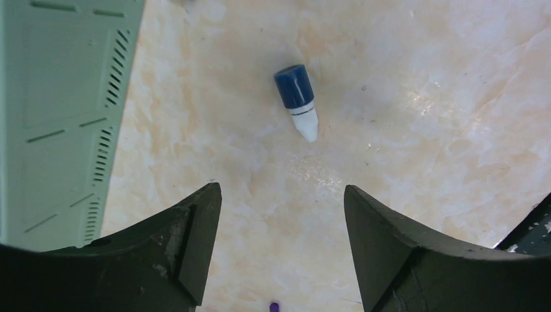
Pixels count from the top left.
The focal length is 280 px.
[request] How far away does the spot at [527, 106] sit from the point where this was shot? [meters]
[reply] It's about 0.162 m away.
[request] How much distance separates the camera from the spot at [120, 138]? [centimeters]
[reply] It's 24.7 cm away.
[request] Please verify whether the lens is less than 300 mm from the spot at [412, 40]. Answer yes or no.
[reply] yes
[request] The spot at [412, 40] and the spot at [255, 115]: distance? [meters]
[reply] Close to 0.112 m.
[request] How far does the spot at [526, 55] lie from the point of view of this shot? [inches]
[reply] Looks like 6.0 in.
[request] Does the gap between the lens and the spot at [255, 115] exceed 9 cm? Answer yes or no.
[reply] yes
